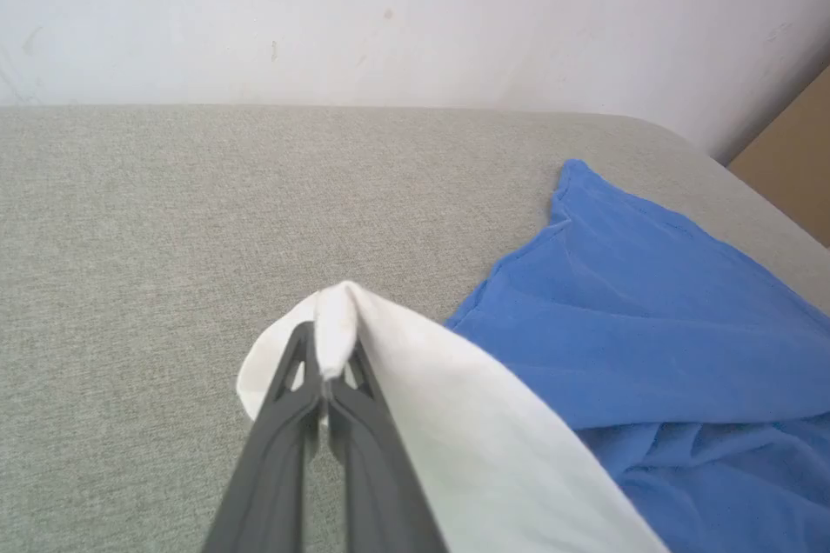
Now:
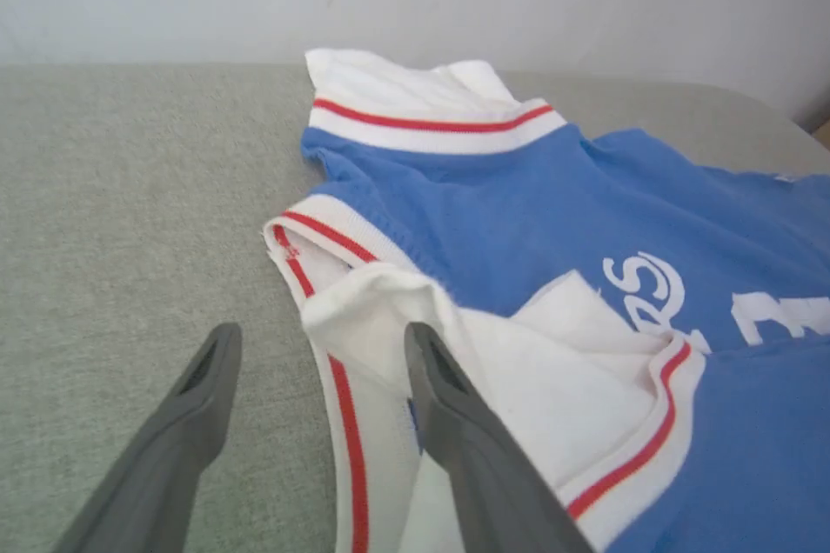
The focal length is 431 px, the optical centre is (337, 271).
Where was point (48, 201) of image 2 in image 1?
[33, 194]
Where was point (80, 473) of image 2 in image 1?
[42, 351]
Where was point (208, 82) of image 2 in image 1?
[161, 115]
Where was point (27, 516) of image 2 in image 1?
[4, 374]
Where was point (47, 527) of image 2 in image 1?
[17, 380]
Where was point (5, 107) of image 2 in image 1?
[5, 134]
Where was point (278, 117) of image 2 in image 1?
[213, 139]
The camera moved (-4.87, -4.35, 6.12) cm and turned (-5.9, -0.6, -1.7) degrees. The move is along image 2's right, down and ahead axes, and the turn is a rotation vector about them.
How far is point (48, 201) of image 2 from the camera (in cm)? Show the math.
In image 1: (33, 194)
Lens distortion: small
Corrected for the turn = (33, 194) rotated by (5.9, 0.6, 1.7) degrees = (35, 139)
Parallax in y = 139 - 201 = -62 px
Pixels from centre = 139 - 271 = -132 px
Depth = (focal length · move down - pixels from centre · move ahead) / parallax = (431 · (-4.35) - (-132) · 6.12) / (-62) = (-1874.85 - (-807.84)) / (-62) = -1067.01 / (-62) = 17.2 cm
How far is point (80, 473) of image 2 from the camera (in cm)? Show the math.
In image 1: (42, 351)
Lens distortion: small
Corrected for the turn = (42, 351) rotated by (5.9, 0.6, 1.7) degrees = (51, 297)
Parallax in y = 297 - 473 = -176 px
Pixels from centre = 297 - 271 = 26 px
Depth = (focal length · move down - pixels from centre · move ahead) / parallax = (431 · (-4.35) - 26 · 6.12) / (-176) = (-1874.85 - 159.12) / (-176) = -2033.97 / (-176) = 11.6 cm
